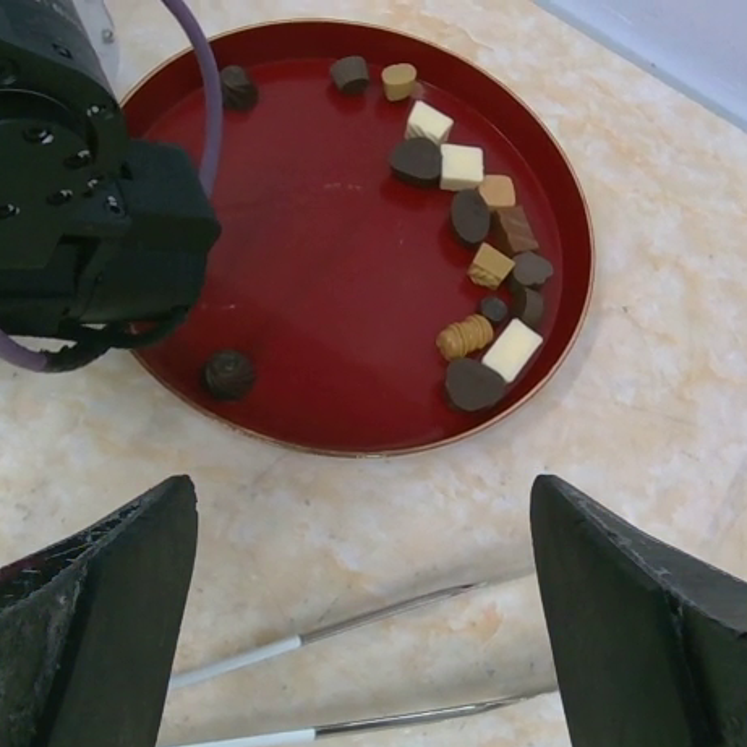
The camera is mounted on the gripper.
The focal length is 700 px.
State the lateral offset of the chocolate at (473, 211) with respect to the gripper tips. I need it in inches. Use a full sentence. In the left-right direction, the chocolate at (473, 211) is displaced from the claw by 2.4 inches to the right.
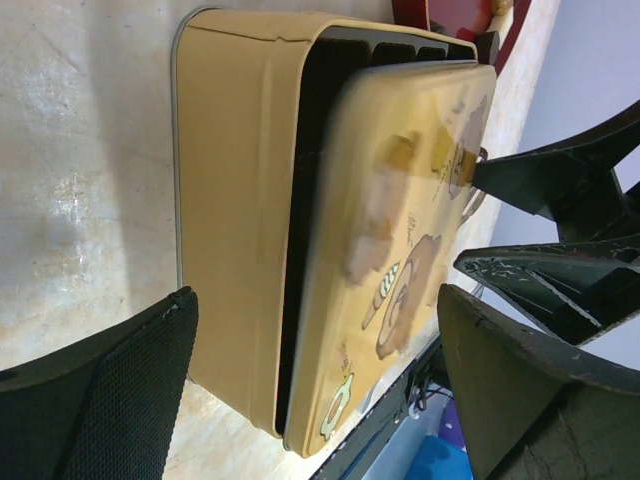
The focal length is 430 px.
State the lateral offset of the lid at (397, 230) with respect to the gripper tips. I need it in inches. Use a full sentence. In the left-right direction, the lid at (397, 230) is displaced from the claw by 1.3 inches to the right.
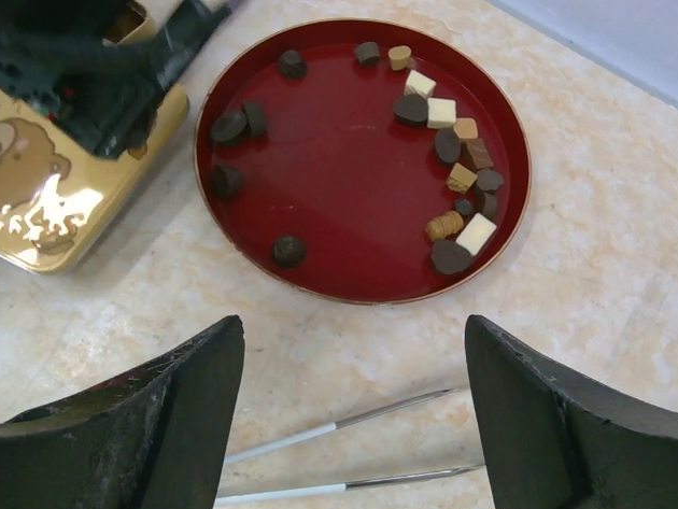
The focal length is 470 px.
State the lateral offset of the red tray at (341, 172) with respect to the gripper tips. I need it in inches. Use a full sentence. In the left-right direction, the red tray at (341, 172) is displaced from the claw by 0.7 inches to the left.
